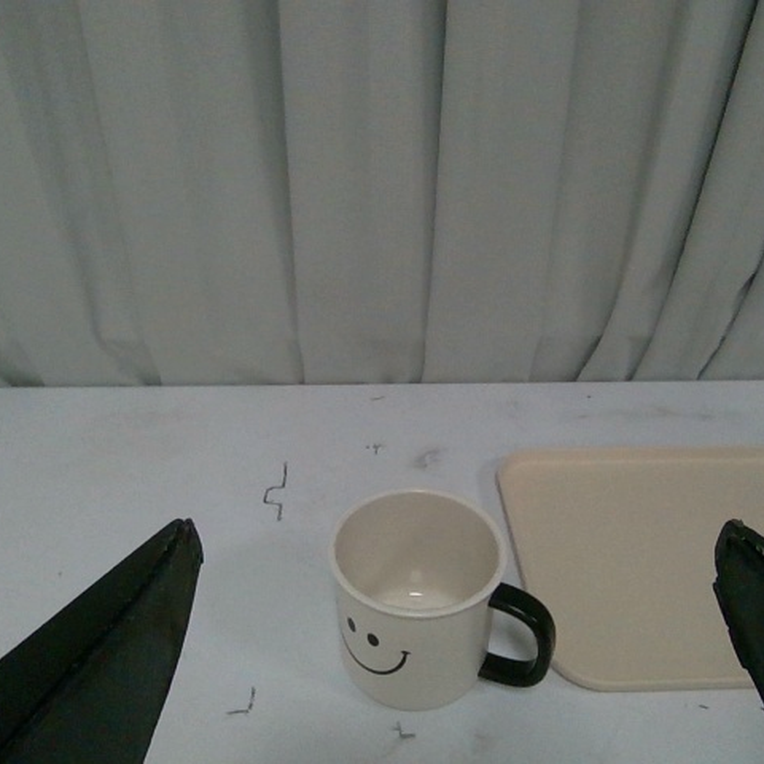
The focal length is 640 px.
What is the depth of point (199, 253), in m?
0.544
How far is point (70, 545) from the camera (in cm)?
45.4
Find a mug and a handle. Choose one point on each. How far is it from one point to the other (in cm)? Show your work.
Mug: at (416, 556), depth ≈ 40.2 cm
Handle: at (502, 669), depth ≈ 34.7 cm
Offset across the image ≈ 6.6 cm
Depth offset = 40.2 - 34.7 = 5.5 cm
Distance = √(offset across the image² + depth offset²) = √(6.6² + 5.5²) = 8.6 cm
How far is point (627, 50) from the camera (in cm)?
46.3
